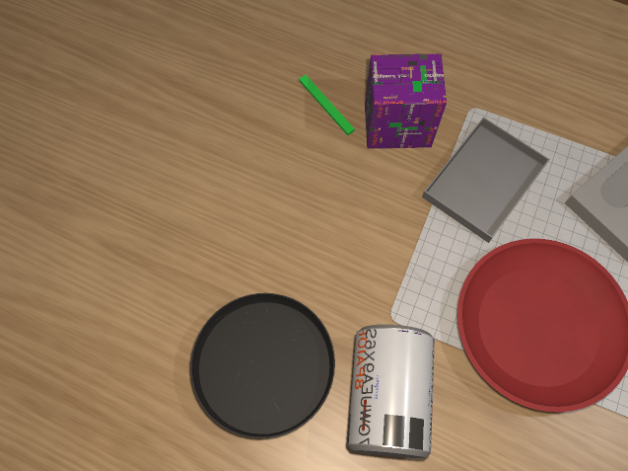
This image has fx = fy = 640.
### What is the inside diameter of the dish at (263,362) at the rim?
About 13.6 cm.

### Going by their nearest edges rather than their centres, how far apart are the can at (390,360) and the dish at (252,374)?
About 1.9 cm.

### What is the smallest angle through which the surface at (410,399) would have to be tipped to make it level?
About 21°.

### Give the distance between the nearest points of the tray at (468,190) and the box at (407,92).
About 2.7 cm.

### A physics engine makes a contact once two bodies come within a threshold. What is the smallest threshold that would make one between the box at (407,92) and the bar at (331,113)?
About 1.3 cm.

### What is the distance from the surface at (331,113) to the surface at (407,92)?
About 11.9 cm.

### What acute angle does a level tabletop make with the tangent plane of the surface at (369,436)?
About 34°.

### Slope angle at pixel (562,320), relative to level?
About 0°.

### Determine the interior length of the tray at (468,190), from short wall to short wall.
About 11.4 cm.

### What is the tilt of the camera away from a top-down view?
About 21°.

